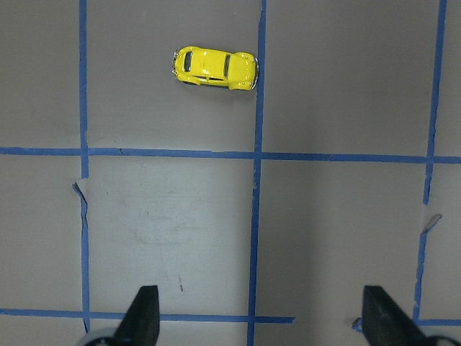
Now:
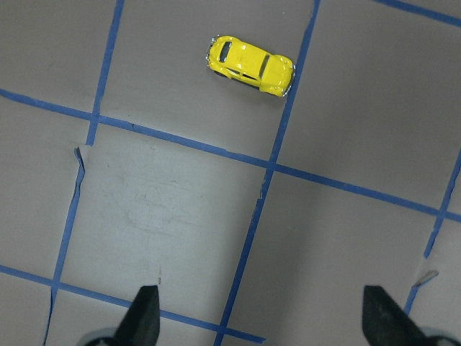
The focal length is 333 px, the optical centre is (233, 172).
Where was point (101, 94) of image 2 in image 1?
[85, 129]
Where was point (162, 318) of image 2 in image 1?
[192, 322]
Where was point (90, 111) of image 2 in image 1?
[78, 146]
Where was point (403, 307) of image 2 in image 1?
[417, 257]
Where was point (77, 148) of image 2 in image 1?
[74, 183]
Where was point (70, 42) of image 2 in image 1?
[45, 88]
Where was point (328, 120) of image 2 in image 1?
[300, 100]
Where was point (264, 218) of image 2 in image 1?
[264, 206]
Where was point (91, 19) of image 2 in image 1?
[59, 62]
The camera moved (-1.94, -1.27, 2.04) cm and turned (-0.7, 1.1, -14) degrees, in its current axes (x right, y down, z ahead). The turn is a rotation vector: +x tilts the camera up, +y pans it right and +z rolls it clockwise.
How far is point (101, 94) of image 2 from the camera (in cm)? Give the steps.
Match in image 1: (85, 129)
Lens distortion: small
Corrected for the turn = (85, 129) rotated by (0.7, -1.1, 14) degrees = (93, 89)
Parallax in x = 93 − 101 = -8 px, too small to triangulate
Estimated depth ≈ 43.1 cm
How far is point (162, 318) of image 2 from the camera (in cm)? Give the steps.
Match in image 1: (192, 322)
Lens distortion: small
Corrected for the turn = (192, 322) rotated by (0.7, -1.1, 14) degrees = (151, 303)
Parallax in y = 303 − 318 = -15 px
Pixels from centre = 303 − 172 = 131 px
Depth = (focal length × move down − pixels from centre × move ahead) / parallax = (333 × (-1.27) − 131 × 2.04) / (-15) = (-422.91 − 267.24) / (-15) = -690.15 / (-15) = 46.0 cm
